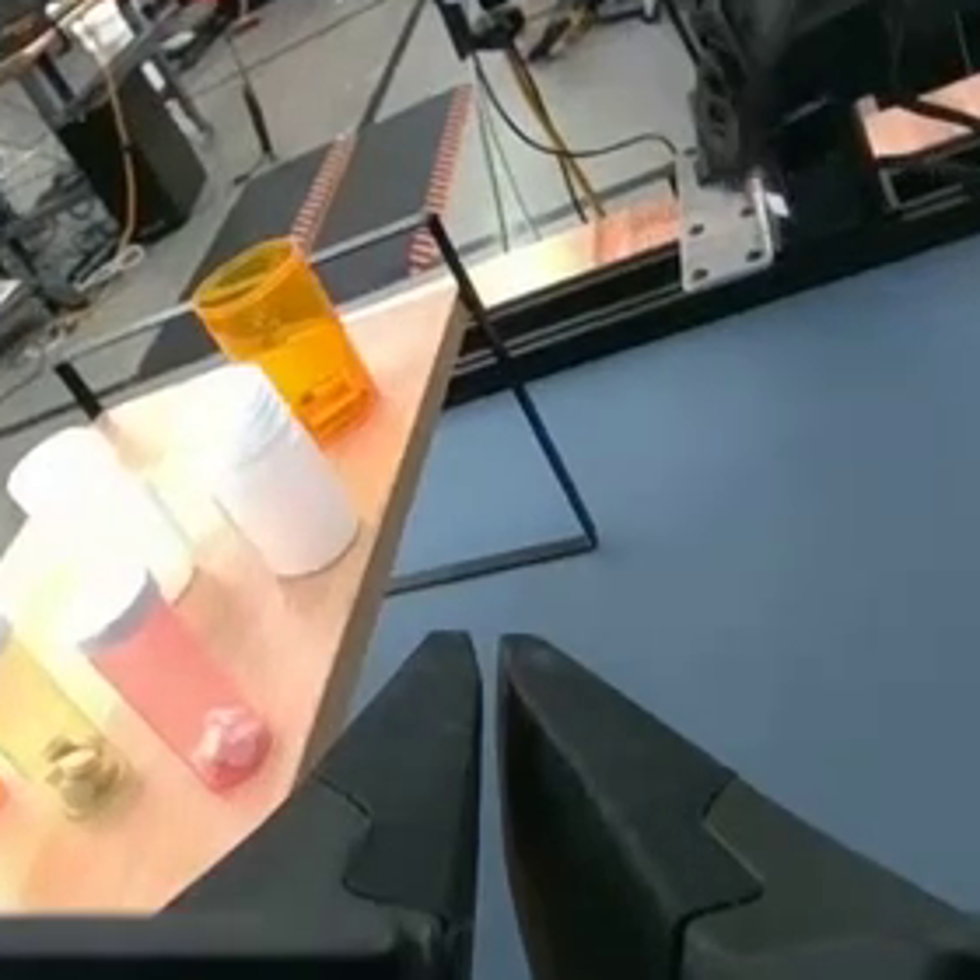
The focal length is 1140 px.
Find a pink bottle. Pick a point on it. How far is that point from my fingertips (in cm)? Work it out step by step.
Where the fingertips would meet: at (489, 681), depth ≈ 11.0 cm
Pink bottle: at (145, 649), depth ≈ 27.1 cm
Ahead = object depth − fingertip depth = 27.1 − 11.0 = 16.1 cm
Right of the fingertips ≈ -6.7 cm
Down from the fingertips ≈ 2.1 cm
Distance = √(ahead² + right² + down²) = √(16.1² + (-6.7)² + 2.1²) = 17.6 cm
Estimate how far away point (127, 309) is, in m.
3.693
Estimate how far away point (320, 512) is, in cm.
34.4
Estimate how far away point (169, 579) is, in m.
0.378
